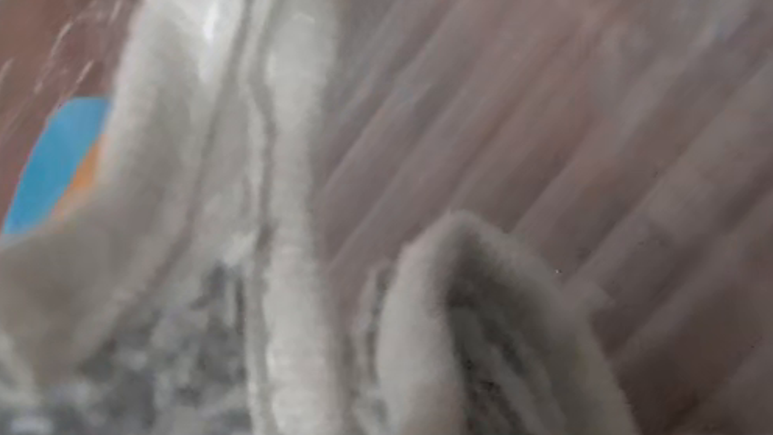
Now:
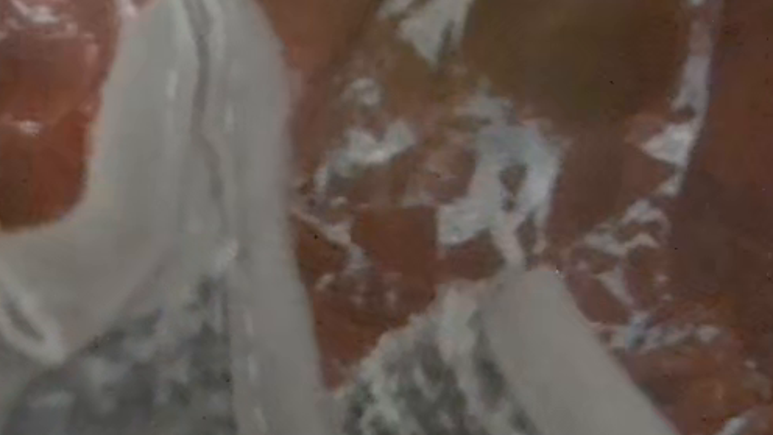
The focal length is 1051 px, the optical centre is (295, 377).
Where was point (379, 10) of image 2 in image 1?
out of view
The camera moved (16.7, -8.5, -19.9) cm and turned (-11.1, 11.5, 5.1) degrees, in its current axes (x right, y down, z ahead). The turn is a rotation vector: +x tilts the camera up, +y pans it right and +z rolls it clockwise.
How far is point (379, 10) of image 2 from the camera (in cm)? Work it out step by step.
Same point in image 1: out of view, so can't triangulate
Estimated depth ≈ 19.7 cm
